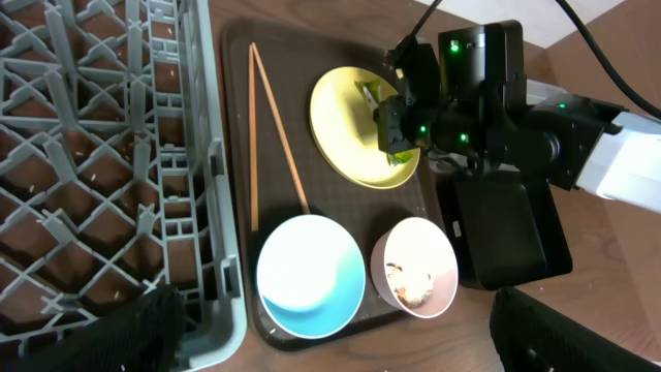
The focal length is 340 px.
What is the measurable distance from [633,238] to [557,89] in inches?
17.27

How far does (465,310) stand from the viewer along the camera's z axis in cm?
48.5

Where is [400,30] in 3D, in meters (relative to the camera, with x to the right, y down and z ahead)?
(0.122, -0.283, 0.606)

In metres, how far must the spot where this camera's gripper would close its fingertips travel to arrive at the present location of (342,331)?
0.312

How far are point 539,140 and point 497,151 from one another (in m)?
0.036

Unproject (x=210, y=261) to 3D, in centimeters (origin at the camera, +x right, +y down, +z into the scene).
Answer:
(-11.5, 7.0, 31.2)

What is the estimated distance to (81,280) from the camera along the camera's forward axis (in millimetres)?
275

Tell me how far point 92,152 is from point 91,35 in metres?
0.116

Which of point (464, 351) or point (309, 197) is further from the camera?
point (464, 351)

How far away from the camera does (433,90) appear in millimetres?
390

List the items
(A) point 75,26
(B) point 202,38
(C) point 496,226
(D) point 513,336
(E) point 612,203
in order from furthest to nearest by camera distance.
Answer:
(E) point 612,203 → (C) point 496,226 → (A) point 75,26 → (B) point 202,38 → (D) point 513,336

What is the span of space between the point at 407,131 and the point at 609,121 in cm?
19.1

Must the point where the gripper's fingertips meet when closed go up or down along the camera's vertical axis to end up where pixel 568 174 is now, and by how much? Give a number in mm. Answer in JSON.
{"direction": "up", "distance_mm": 44}

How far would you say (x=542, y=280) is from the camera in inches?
23.66

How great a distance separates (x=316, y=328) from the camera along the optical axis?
33.4cm

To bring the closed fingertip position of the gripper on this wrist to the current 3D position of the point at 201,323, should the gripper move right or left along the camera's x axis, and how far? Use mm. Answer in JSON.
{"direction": "left", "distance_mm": 116}

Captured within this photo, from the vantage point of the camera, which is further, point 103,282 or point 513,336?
point 103,282

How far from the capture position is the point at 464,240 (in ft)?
1.591

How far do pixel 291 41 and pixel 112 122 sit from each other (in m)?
0.258

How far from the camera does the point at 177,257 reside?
0.312 m

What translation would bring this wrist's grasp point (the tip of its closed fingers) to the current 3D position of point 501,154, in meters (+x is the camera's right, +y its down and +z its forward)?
(0.146, -0.061, 0.193)

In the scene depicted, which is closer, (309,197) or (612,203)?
(309,197)

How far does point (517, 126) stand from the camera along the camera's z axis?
278 mm

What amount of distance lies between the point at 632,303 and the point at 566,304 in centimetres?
27.5

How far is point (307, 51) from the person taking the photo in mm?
476

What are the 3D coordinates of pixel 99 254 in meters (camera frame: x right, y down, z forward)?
(-0.196, 0.057, 0.278)

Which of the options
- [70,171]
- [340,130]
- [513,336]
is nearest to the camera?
[513,336]
